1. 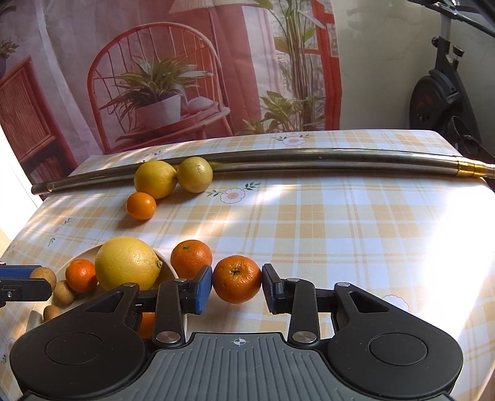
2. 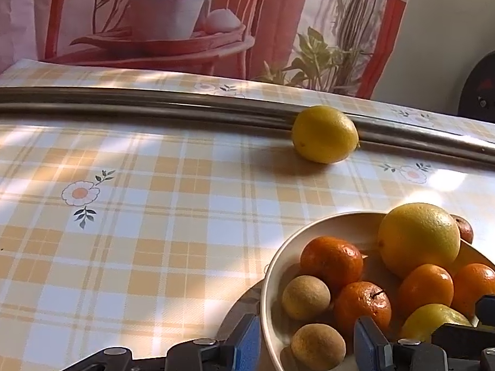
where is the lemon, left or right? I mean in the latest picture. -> right
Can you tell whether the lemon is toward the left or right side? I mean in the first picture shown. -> left
